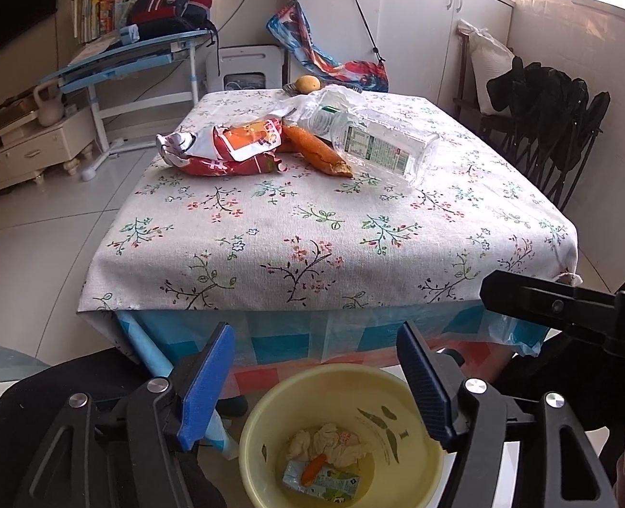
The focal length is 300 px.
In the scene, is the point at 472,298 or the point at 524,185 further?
the point at 524,185

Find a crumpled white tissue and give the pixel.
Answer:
(330, 443)

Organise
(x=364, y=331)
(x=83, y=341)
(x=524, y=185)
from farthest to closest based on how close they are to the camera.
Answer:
(x=83, y=341), (x=524, y=185), (x=364, y=331)

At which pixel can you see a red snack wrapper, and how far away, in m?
[225,150], 0.260 m

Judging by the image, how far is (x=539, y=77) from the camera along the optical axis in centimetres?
74.8

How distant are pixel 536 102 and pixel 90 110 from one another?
83.16 inches

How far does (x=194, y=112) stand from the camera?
435mm

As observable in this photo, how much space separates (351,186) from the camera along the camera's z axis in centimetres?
28.2

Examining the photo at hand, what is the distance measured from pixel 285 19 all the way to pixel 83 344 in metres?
1.379

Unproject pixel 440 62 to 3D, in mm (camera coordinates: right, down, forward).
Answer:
(658, -985, 1183)

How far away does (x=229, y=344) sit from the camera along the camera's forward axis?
11.1 cm

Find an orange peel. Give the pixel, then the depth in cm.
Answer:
(321,150), 29.3 cm

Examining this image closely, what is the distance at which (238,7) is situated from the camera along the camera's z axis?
42.18 inches

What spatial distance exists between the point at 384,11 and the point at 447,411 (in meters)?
1.514

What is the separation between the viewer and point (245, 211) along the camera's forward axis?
0.238m

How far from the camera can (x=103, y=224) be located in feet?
2.943

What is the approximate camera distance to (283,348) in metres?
0.286

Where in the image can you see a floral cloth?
(316, 237)

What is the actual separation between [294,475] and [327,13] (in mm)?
1546

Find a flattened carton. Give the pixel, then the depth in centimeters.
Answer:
[321,484], 37.3 centimeters

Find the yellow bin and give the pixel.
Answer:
[263,477]

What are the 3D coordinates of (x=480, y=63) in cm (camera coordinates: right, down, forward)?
(82.6, -93.7, 105.5)

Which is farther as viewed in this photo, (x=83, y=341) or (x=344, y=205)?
(x=83, y=341)
